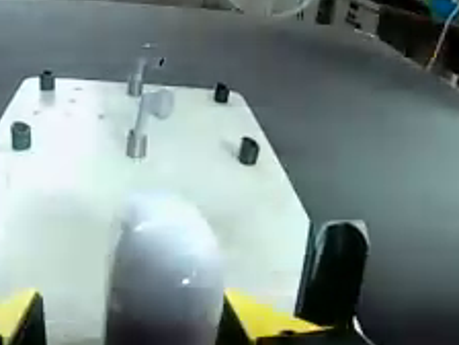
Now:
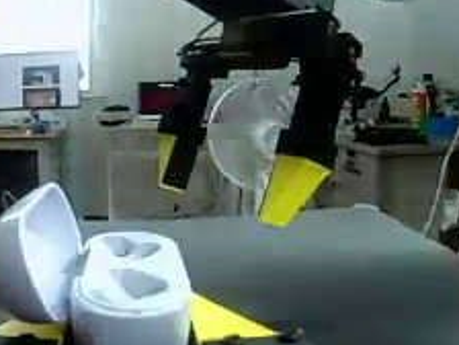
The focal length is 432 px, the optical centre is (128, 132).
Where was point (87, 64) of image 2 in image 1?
out of view
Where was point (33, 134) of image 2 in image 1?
out of view
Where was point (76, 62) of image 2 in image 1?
out of view
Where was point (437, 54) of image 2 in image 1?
out of view
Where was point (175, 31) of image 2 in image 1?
out of view
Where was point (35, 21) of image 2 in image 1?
out of view
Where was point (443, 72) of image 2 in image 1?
out of view
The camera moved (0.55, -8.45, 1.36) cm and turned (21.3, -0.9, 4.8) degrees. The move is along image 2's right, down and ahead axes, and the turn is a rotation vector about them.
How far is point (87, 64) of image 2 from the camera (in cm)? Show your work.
Same point in image 1: out of view, so can't triangulate
Depth ≈ 286.3 cm
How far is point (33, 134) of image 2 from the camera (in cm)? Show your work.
Same point in image 1: out of view, so can't triangulate
Depth ≈ 212.5 cm
